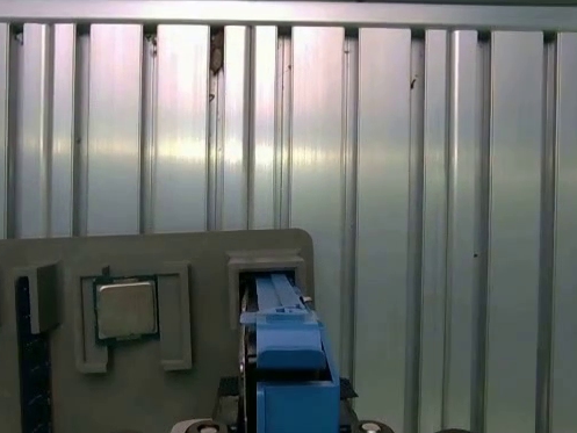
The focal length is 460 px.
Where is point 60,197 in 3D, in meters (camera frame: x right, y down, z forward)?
(-0.135, -0.011, 0.264)

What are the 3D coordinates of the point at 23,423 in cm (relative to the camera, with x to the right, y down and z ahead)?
(-13.9, 10.9, 23.0)

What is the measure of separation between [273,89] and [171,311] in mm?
142

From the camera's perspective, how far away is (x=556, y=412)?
0.289 m

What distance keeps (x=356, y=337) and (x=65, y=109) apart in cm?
22.0

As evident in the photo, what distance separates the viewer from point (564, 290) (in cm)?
28.9

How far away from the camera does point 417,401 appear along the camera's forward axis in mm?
283

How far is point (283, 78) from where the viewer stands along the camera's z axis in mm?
277

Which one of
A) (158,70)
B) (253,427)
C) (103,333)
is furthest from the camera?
(158,70)

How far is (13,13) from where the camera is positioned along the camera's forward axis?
10.25 inches

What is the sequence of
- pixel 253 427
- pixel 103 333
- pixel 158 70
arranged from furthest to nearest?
pixel 158 70 > pixel 103 333 > pixel 253 427

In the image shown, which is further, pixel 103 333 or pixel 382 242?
pixel 382 242

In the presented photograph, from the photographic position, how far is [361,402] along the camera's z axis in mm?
278

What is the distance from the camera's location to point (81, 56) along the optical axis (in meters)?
0.266

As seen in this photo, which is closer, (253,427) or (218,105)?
(253,427)

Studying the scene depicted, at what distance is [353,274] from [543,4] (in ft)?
0.662

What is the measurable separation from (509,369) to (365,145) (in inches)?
6.33

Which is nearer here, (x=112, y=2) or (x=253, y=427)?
(x=253, y=427)

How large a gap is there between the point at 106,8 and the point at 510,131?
253 mm

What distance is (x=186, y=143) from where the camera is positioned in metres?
0.270

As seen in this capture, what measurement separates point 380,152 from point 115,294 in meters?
0.173

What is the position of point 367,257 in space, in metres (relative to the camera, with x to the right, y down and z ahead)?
(0.047, 0.024, 0.279)

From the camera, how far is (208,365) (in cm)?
26.2
